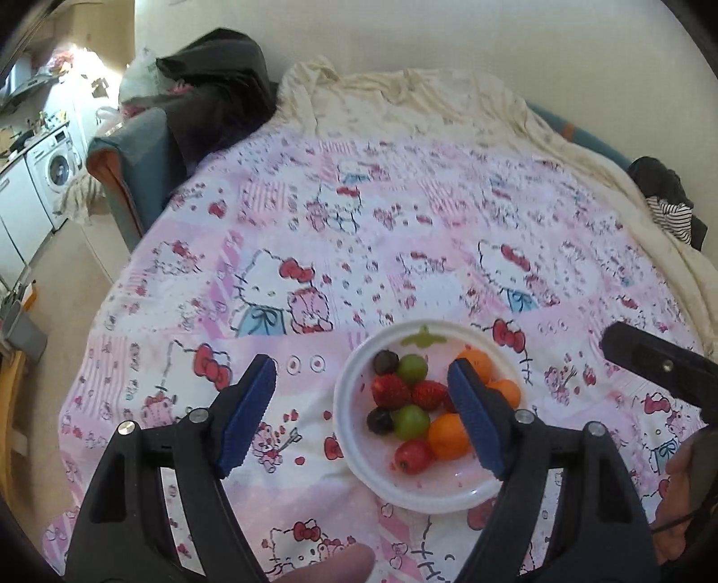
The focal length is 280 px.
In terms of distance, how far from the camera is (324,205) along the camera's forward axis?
0.432 m

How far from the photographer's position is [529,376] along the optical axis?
0.264m

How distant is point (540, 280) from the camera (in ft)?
1.163

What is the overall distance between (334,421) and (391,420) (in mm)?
50

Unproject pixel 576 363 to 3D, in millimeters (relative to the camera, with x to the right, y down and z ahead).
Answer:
(275, 96, 264)

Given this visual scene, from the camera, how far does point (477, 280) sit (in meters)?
0.346

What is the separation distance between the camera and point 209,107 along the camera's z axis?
57.1 centimetres

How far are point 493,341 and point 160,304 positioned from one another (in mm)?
380

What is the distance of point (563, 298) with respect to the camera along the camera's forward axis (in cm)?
33.0

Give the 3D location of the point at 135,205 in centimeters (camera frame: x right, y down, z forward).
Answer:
(-34.6, -12.6, 30.5)

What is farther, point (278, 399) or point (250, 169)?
point (250, 169)

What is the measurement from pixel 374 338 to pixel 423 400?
7.7cm

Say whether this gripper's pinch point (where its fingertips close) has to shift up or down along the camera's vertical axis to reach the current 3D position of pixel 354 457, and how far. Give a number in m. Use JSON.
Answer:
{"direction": "down", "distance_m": 0.102}

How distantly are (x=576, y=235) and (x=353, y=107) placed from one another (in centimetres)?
95.6

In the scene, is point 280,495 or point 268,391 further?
point 280,495

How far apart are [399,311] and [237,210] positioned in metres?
0.273

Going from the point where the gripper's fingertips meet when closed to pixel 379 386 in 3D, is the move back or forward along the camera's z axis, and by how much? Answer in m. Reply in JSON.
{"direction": "forward", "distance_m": 0.090}

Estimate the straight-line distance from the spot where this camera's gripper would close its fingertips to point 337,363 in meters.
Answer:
0.134

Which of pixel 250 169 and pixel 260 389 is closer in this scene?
pixel 260 389

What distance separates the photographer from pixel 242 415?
0.076 meters

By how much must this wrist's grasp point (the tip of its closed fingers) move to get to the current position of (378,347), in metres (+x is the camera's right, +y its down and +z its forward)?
(0.017, 0.024, 0.138)

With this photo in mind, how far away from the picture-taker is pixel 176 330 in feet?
0.766

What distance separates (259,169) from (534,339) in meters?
0.518

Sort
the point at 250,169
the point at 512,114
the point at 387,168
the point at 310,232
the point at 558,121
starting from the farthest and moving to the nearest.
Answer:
the point at 512,114 → the point at 558,121 → the point at 387,168 → the point at 250,169 → the point at 310,232

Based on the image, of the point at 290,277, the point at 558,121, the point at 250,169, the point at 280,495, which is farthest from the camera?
the point at 558,121

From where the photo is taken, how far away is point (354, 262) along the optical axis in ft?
1.163

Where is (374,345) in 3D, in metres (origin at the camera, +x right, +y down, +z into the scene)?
(0.013, 0.057, 0.268)
